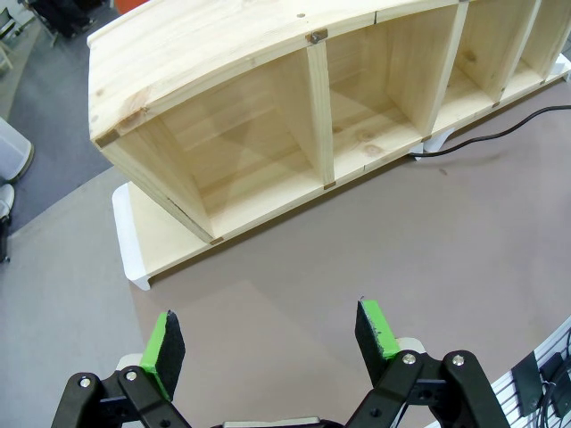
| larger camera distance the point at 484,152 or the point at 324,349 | the point at 484,152 |
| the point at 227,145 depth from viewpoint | 53.8 centimeters |
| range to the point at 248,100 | 50.6 centimeters |
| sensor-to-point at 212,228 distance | 48.4 centimeters |
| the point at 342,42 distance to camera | 47.1 centimeters |
